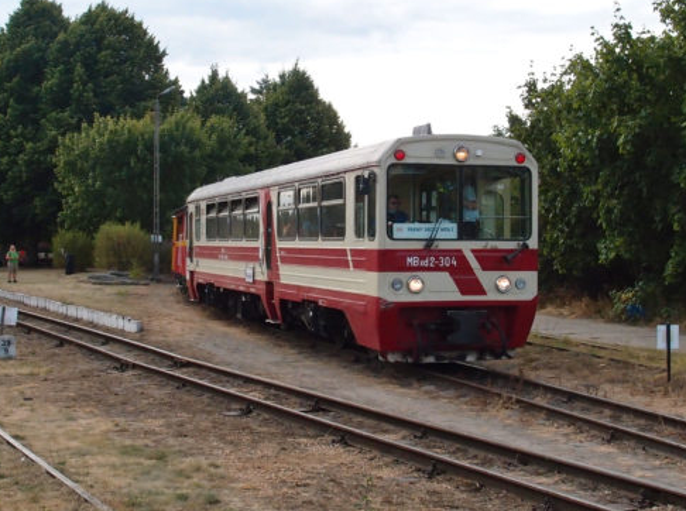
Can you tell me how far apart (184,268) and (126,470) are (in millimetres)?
21104

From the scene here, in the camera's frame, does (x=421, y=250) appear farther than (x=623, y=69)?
No

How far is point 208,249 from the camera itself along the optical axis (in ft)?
84.6

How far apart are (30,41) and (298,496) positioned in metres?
55.1

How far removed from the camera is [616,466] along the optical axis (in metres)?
10.1

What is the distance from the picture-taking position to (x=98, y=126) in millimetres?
49713

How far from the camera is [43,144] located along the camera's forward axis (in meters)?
56.8

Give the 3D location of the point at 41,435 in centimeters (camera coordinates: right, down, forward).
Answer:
(-301, 180, 1128)

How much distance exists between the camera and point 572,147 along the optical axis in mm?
23588

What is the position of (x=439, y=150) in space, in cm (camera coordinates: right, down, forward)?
(133, -145, 1551)

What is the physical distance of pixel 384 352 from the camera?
15542mm

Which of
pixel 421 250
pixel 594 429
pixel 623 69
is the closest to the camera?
pixel 594 429

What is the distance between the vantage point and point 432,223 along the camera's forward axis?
15457mm

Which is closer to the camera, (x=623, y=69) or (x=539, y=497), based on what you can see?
(x=539, y=497)

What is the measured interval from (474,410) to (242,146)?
1666 inches

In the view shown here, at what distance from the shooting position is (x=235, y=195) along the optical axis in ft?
75.2

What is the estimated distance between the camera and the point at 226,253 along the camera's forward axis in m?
24.0

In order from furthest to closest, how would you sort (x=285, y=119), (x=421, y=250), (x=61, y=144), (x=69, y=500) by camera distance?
(x=285, y=119) → (x=61, y=144) → (x=421, y=250) → (x=69, y=500)

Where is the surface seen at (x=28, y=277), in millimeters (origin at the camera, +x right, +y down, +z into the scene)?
(-13087, 907, 46926)

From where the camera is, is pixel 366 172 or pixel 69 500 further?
pixel 366 172

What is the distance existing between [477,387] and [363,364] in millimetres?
3377

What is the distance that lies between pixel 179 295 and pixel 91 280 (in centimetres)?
977

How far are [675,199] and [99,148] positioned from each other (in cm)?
3089
